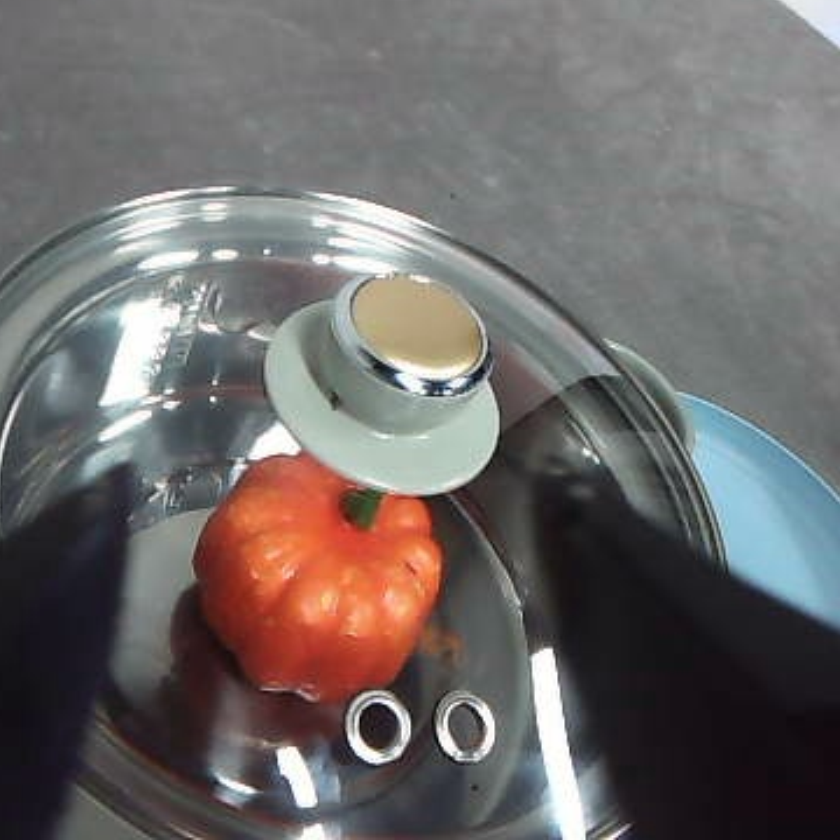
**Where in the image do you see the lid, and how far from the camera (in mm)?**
155,351, 373 mm

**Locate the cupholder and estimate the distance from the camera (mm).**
Not in the image

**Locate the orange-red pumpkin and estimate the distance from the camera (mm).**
316,572, 322 mm

